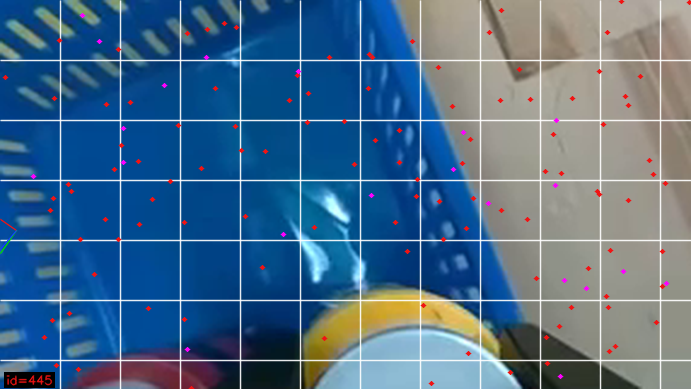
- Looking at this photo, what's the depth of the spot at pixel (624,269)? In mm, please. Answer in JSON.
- {"result_mm": 196}
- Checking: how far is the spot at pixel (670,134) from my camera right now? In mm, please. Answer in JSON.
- {"result_mm": 198}
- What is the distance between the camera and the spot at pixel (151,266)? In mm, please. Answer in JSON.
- {"result_mm": 212}
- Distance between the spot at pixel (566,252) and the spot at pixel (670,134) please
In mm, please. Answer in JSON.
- {"result_mm": 39}
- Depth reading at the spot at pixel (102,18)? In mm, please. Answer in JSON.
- {"result_mm": 185}
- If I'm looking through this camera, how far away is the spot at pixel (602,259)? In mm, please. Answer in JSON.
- {"result_mm": 197}
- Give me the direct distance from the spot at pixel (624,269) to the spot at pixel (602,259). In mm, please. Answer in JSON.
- {"result_mm": 6}
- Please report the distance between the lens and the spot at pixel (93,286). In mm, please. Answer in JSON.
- {"result_mm": 211}
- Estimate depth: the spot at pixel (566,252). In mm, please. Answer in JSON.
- {"result_mm": 199}
